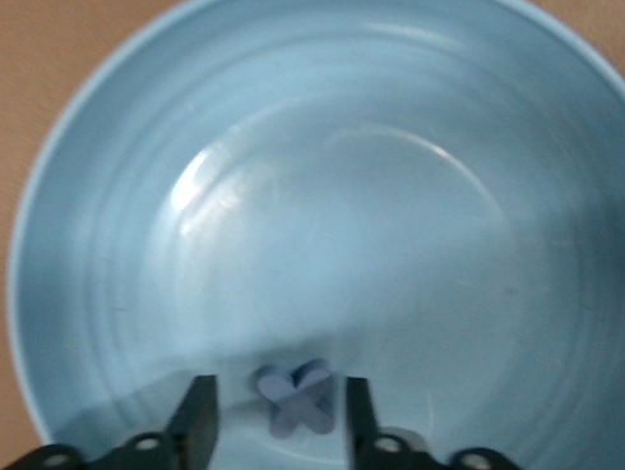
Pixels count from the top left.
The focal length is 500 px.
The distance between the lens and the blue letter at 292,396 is 16.5 cm.
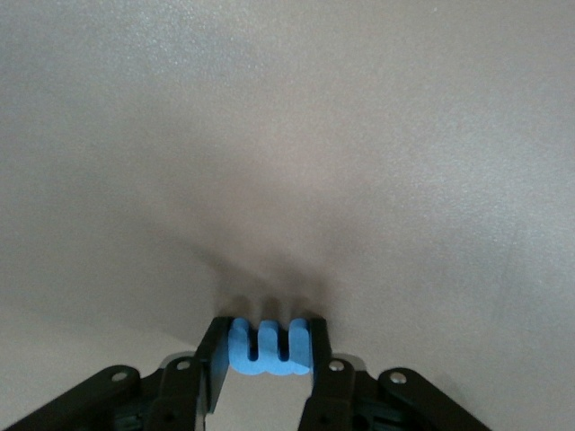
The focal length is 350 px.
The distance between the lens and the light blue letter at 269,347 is 14.8 cm.
